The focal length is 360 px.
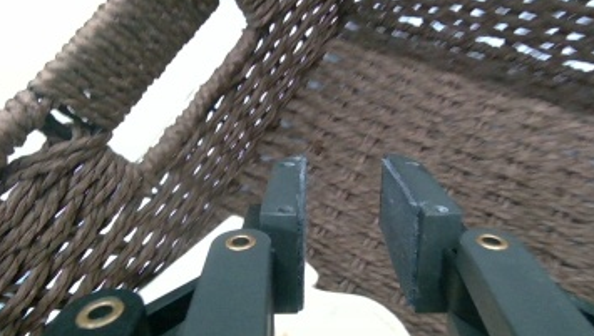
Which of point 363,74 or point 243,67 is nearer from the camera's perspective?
point 243,67

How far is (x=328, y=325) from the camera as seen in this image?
14.7cm

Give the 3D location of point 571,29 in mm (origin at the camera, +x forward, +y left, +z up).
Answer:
(172, -137, 69)

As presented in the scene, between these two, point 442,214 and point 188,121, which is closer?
point 442,214

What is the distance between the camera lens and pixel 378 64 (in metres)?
0.225

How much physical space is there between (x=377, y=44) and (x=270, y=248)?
194 millimetres

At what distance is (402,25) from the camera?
22.9cm

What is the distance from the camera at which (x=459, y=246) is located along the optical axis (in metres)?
0.070

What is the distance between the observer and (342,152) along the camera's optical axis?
0.205 metres

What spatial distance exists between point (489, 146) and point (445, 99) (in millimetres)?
37

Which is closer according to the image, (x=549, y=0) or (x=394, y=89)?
(x=549, y=0)

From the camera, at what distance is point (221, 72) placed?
0.528 ft

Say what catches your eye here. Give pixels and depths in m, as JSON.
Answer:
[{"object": "basket wall", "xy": [96, 91], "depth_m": 0.119}]

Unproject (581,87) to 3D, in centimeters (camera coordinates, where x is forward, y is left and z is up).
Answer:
(18.8, -15.4, 4.4)

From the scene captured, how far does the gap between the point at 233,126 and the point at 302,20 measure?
72 mm

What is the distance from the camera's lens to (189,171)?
0.553 feet

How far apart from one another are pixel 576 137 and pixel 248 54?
170 mm

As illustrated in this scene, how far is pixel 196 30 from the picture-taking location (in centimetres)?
14.3
